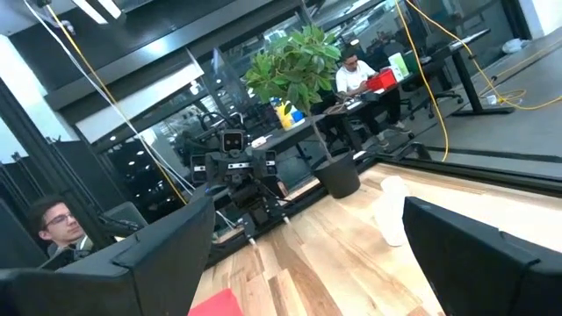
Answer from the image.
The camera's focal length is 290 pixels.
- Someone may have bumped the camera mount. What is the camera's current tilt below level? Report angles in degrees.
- 10 degrees
